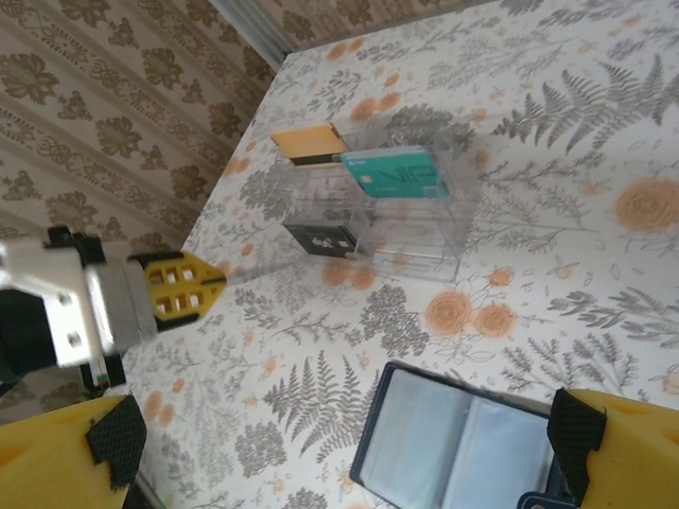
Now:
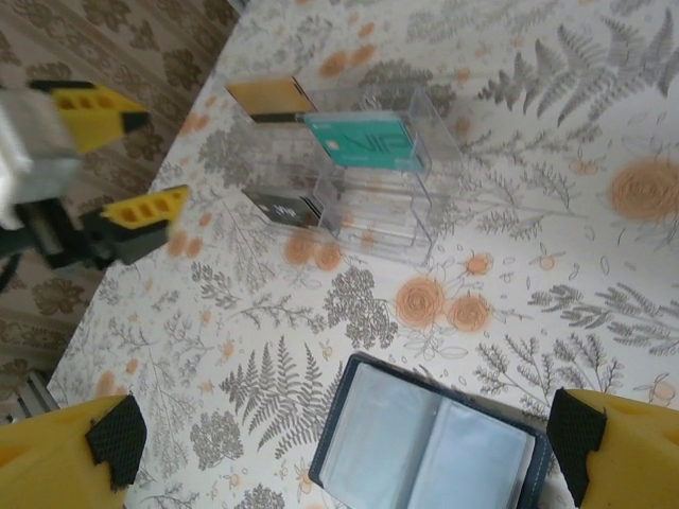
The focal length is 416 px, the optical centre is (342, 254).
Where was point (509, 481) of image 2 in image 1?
[537, 465]
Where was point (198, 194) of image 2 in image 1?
[241, 228]
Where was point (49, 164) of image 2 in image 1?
moved
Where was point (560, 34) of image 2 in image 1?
[564, 77]
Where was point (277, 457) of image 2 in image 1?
[319, 461]
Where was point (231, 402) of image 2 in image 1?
[274, 413]
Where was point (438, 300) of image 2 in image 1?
[465, 310]
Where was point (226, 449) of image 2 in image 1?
[270, 456]
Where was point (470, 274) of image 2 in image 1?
[494, 285]
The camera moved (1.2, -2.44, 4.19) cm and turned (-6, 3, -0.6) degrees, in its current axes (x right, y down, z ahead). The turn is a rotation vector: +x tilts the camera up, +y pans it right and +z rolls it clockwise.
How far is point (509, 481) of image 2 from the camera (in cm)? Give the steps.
Same point in image 1: (537, 465)
Lens distortion: small
Corrected for the turn = (537, 465) rotated by (6, -3, 0.6) degrees = (501, 411)
Disparity in y = 411 - 481 = -70 px
Pixels from centre = 411 - 254 = 157 px
Depth = (focal length * move down - pixels from centre * move ahead) / disparity = (416 * (-2.44) - 157 * 4.19) / (-70) = (-1015.04 - 657.83) / (-70) = -1672.87 / (-70) = 23.9 cm
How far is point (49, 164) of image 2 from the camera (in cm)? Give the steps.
Same point in image 1: it moved, so can't triangulate
Estimated depth: about 19.4 cm
